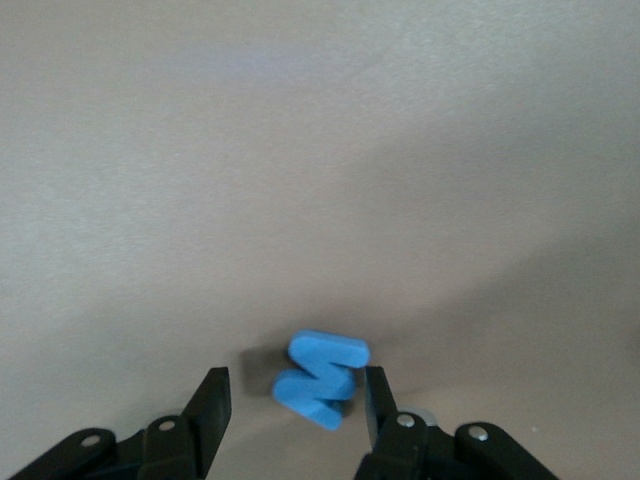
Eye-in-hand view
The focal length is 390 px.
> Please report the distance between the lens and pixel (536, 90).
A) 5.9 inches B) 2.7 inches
A
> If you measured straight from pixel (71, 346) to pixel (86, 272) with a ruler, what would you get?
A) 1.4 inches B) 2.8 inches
A
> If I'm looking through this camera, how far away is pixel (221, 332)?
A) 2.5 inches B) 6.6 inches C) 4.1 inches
B
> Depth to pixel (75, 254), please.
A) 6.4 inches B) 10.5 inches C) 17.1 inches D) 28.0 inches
A
